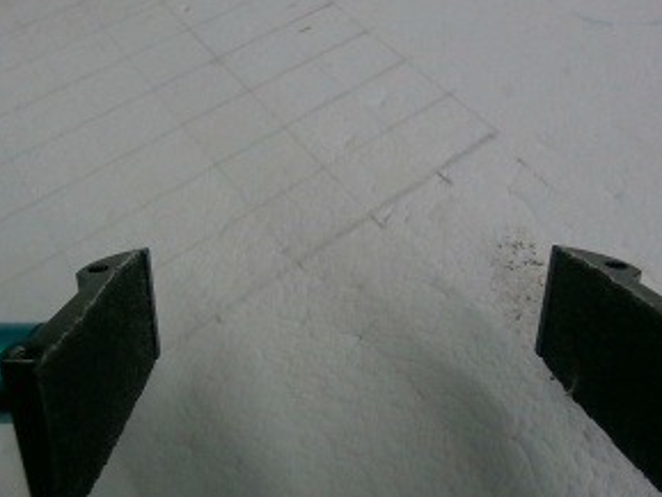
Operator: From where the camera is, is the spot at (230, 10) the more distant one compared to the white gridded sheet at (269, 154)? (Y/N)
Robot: Y
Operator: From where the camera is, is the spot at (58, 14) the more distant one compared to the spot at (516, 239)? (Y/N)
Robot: Y
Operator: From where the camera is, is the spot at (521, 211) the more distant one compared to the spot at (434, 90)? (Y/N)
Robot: N
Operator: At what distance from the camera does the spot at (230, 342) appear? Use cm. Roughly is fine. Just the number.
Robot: 11
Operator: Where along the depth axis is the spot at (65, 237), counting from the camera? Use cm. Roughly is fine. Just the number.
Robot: 13
